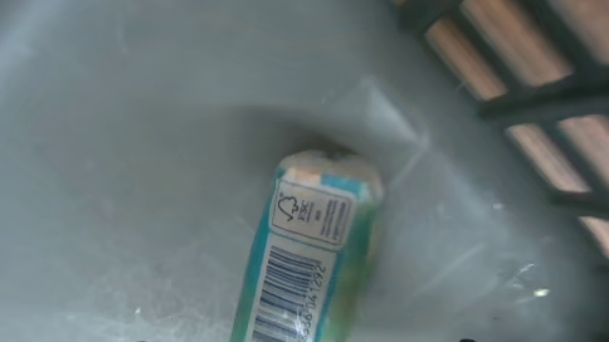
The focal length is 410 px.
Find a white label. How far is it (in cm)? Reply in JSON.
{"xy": [296, 264], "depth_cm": 9.7}
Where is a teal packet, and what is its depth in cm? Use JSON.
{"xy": [312, 244], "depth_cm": 9.7}
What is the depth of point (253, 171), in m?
0.143
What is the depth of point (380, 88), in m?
0.134
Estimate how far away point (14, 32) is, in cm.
13.3
